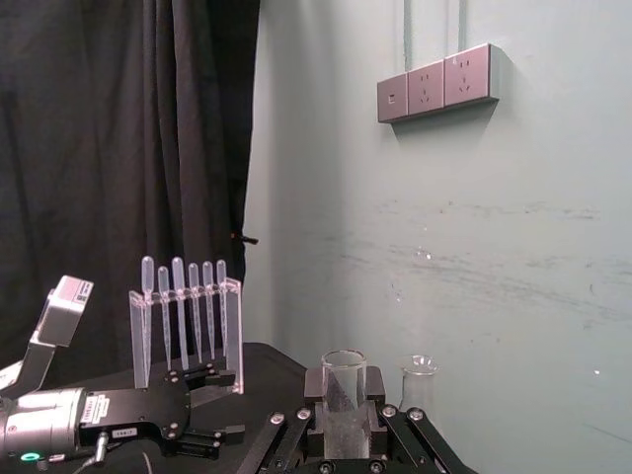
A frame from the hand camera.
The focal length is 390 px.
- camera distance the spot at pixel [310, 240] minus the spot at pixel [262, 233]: -0.246 m
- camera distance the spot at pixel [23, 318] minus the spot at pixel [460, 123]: 0.302 m
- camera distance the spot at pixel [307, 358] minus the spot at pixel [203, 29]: 0.305 m
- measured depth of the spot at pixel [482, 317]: 0.733 m
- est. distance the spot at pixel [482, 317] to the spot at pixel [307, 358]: 0.656 m
